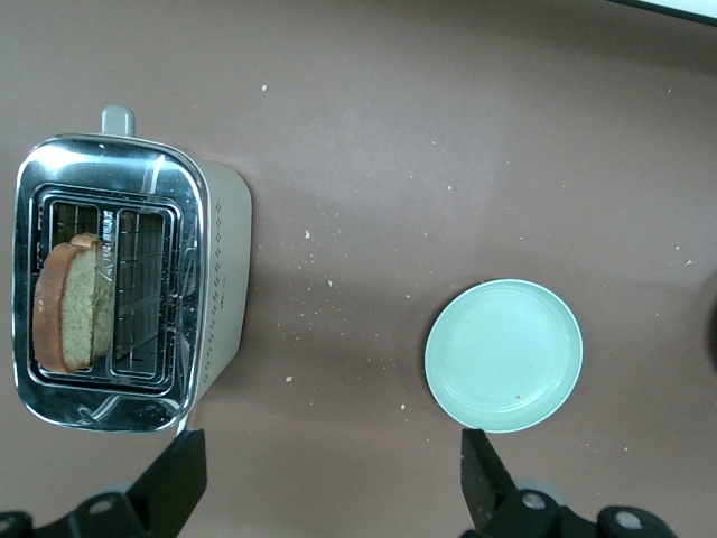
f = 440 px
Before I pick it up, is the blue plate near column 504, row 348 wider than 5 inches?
yes
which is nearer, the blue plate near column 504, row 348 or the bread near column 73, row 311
bread
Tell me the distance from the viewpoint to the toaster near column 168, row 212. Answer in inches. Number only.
13.5
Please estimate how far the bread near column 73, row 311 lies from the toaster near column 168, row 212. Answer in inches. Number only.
3.9
